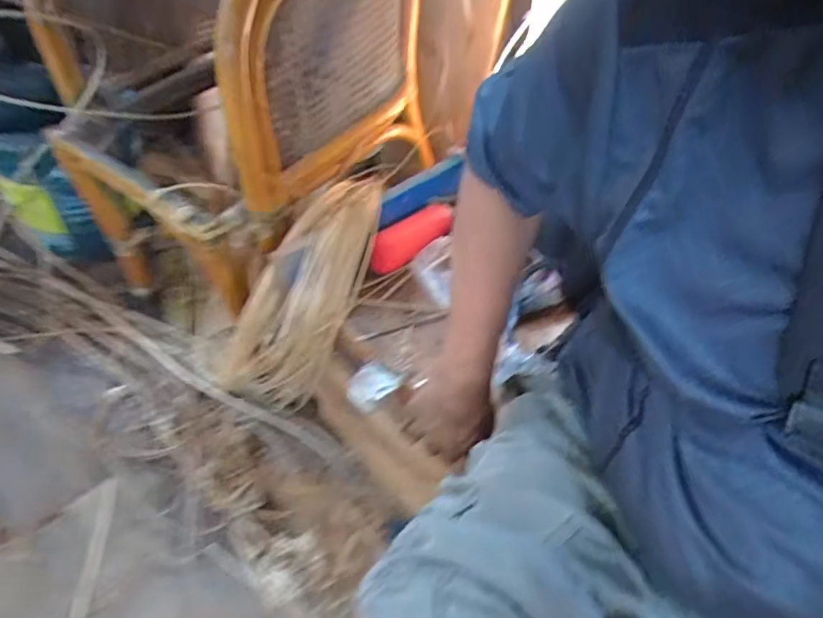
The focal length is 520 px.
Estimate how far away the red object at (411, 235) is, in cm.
75.9
